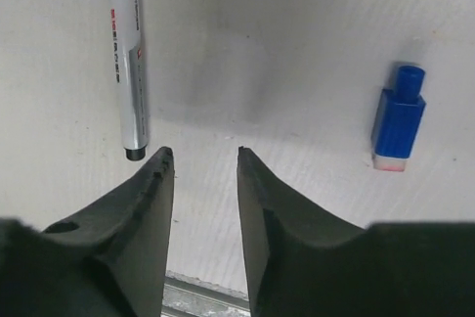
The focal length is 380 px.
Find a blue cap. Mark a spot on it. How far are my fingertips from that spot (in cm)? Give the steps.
Where the fingertips would meet: at (205, 156), depth ≈ 14.9 cm
Blue cap: at (402, 104), depth ≈ 13.2 cm
Forward = object depth − fingertip depth = 13.2 − 14.9 = -1.7 cm
Right of the fingertips ≈ 6.9 cm
Down from the fingertips ≈ -2.0 cm
Total distance = √(forward² + right² + down²) = √((-1.7)² + 6.9² + (-2.0)²) = 7.4 cm
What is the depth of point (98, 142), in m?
0.182
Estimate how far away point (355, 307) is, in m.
0.042
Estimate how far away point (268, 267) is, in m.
0.078
